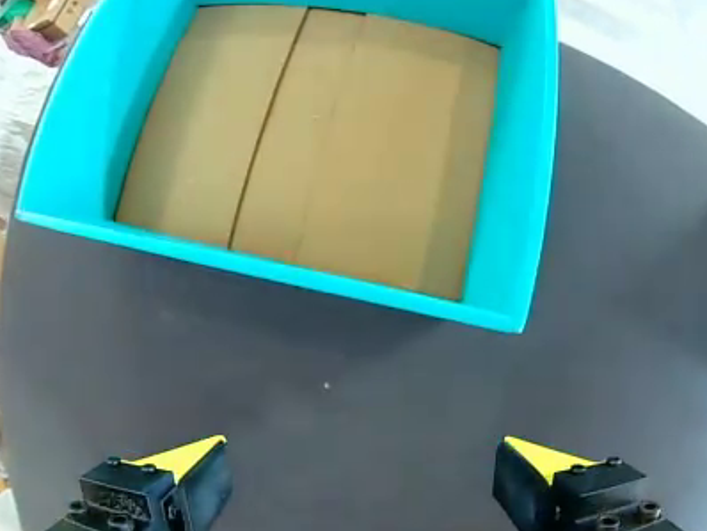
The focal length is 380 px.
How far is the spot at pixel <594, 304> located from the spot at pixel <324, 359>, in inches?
roughly 10.6 inches
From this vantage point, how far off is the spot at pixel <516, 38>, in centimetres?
The camera is 27.3 centimetres from the spot at pixel <516, 38>.
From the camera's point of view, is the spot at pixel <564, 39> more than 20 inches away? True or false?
false
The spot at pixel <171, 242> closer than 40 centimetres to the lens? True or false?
true
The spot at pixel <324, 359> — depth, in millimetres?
Around 327 millimetres.
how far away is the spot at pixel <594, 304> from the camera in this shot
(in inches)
That's 12.5 inches.
